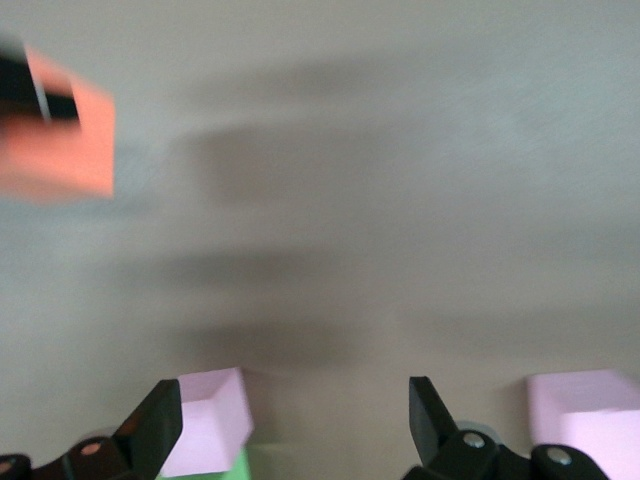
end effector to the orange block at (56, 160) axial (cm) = 5.8
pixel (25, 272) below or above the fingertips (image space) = above
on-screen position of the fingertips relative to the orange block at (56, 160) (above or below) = below
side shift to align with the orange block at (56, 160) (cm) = 13.4 left
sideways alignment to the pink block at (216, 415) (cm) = 7.1 left
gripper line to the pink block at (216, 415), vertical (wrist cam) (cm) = 9.2 down
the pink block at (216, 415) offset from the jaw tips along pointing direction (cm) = 12.8
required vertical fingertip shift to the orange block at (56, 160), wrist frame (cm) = 9.8 up
